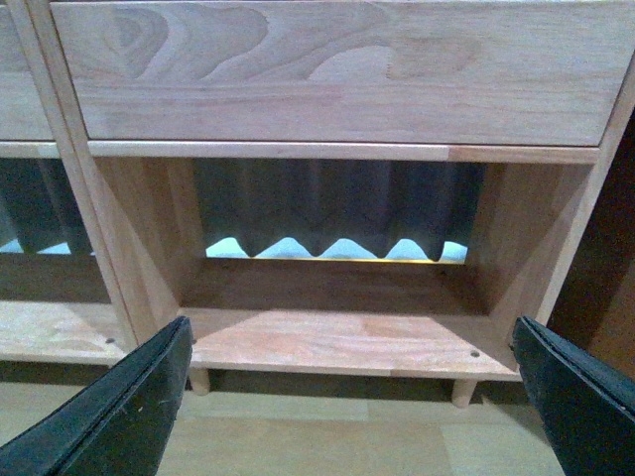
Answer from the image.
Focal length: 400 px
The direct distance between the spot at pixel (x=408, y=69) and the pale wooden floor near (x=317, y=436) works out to five hundred sixty-five millimetres.
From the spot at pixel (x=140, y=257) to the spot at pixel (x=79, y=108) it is two hundred twenty-three millimetres.
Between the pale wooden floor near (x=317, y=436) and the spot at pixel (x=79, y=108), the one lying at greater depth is the pale wooden floor near (x=317, y=436).
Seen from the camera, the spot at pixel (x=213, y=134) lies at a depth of three hundred sixty-seven millimetres.
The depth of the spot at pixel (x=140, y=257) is five hundred thirty-three millimetres.
